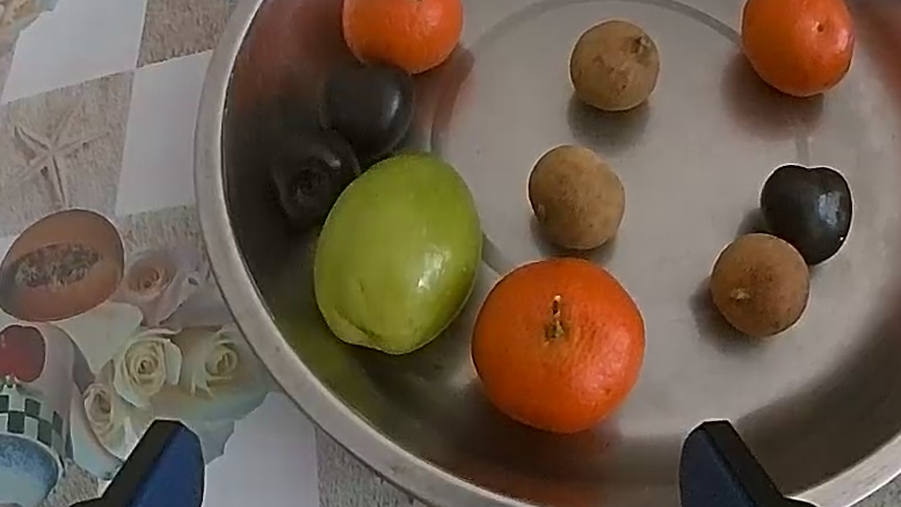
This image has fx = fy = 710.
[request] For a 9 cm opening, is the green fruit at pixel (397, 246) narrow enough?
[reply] Yes.
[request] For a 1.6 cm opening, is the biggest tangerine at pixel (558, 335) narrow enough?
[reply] No.
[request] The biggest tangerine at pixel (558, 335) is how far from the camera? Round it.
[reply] 15 cm.
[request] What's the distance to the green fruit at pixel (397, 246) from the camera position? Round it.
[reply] 16 cm.
